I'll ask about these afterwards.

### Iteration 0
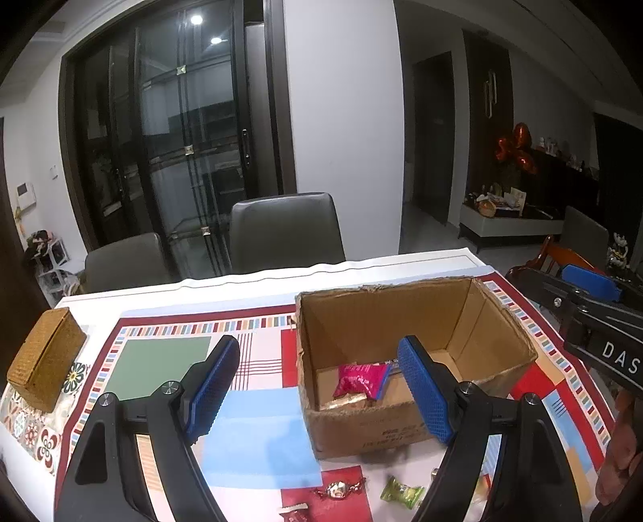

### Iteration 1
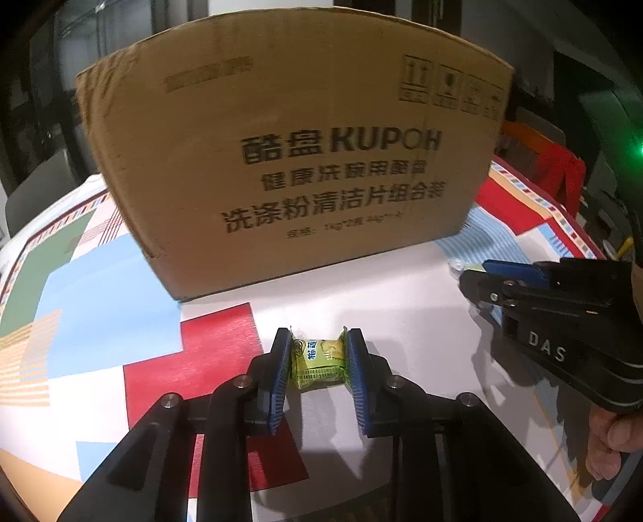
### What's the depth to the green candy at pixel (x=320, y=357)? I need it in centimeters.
Looks like 11 cm.

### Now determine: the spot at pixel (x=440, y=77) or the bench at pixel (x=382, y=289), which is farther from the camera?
the bench at pixel (x=382, y=289)

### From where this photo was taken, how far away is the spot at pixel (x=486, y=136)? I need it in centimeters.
11 cm from the camera.

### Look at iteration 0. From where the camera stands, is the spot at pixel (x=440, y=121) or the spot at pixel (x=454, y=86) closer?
Looks like the spot at pixel (x=454, y=86).

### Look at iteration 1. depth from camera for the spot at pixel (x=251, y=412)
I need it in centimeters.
The depth is 7 cm.

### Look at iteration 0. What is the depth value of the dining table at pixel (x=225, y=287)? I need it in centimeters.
56 cm, roughly.

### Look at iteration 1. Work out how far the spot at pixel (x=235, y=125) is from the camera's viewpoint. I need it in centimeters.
The spot at pixel (x=235, y=125) sits about 8 cm away.

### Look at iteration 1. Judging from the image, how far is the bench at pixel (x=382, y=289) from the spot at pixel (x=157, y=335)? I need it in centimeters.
15 cm or so.

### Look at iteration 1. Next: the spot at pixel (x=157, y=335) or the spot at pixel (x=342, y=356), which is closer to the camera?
That would be the spot at pixel (x=342, y=356).

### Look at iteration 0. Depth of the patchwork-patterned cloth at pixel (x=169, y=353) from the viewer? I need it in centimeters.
Looks like 39 cm.

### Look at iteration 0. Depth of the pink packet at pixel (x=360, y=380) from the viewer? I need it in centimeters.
Roughly 28 cm.

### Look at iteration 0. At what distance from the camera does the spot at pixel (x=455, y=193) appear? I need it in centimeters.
The camera is 228 cm from the spot at pixel (x=455, y=193).

